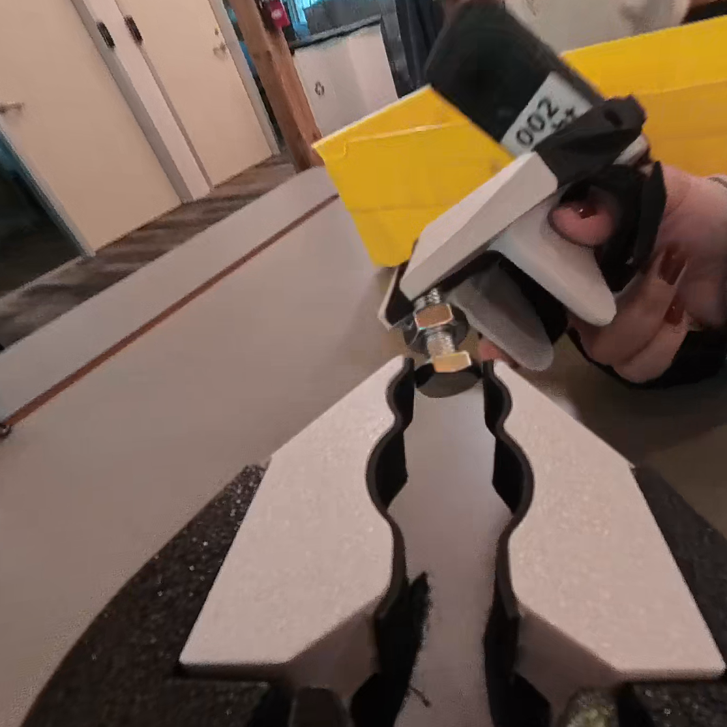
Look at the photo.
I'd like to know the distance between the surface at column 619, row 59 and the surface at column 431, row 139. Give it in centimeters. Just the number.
22.2
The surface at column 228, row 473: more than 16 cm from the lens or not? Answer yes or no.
Yes
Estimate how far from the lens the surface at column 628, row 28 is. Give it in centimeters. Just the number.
106.2
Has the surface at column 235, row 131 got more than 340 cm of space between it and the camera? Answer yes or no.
Yes
